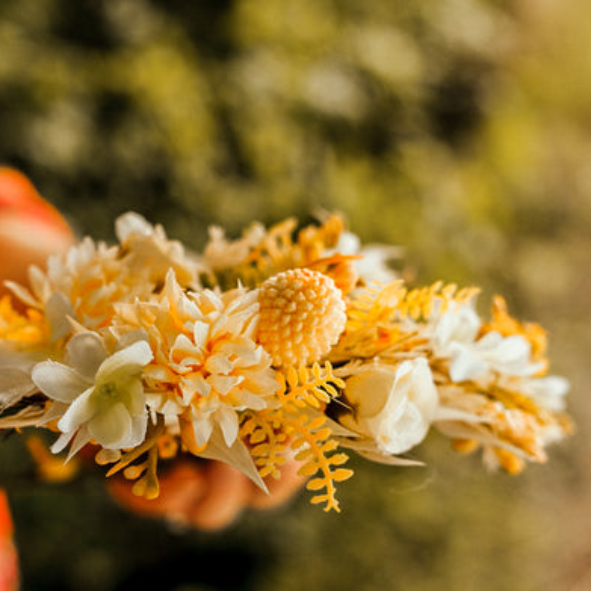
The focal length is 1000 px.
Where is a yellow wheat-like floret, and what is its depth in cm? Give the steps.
Position in the image: (300, 316)
Edge pixels: (286, 365), (312, 271)
Span in pixels = √((312 − 286)² + (365 − 271)²) = 98 px
Actual span ≈ 2.7 cm
Distance from the camera = focal length × actual span ÷ span in pixels = 1000 × 2.7 ÷ 98 = 27.6 cm
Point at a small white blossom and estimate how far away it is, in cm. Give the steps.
Position in the image: (97, 392)
Edge pixels: (80, 333), (112, 448)
Span in pixels = √((112 − 80)² + (448 − 333)²) = 119 px
Actual span ≈ 3.2 cm
Distance from the camera = focal length × actual span ÷ span in pixels = 1000 × 3.2 ÷ 119 = 26.9 cm
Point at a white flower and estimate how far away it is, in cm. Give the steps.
Position in the image: (203, 357)
Edge pixels: (165, 278), (236, 440)
Span in pixels = √((236 − 165)² + (440 − 278)²) = 177 px
Actual span ≈ 4.8 cm
Distance from the camera = focal length × actual span ÷ span in pixels = 1000 × 4.8 ÷ 177 = 27.1 cm
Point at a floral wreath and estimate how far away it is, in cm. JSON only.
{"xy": [236, 365], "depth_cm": 27.1}
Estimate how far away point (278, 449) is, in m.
0.280
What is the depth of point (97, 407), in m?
0.272
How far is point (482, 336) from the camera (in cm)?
31.3
